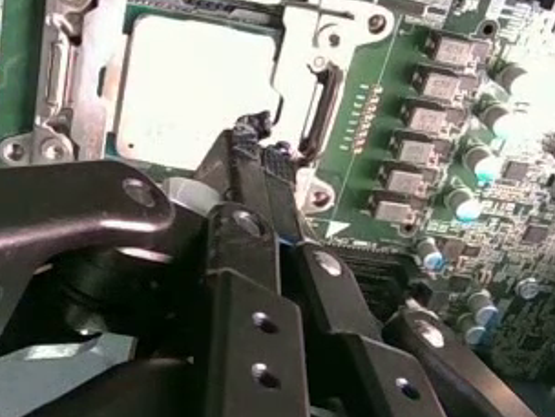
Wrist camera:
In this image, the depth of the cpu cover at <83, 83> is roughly 7.5 inches.
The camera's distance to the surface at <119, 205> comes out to 4.2 inches.
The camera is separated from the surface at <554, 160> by 9.3 inches.
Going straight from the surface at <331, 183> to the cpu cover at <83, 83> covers 3.2 inches.
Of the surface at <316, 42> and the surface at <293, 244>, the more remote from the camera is the surface at <316, 42>.
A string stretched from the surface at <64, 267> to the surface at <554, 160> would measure 7.0 inches.
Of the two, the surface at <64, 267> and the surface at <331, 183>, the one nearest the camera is the surface at <64, 267>.
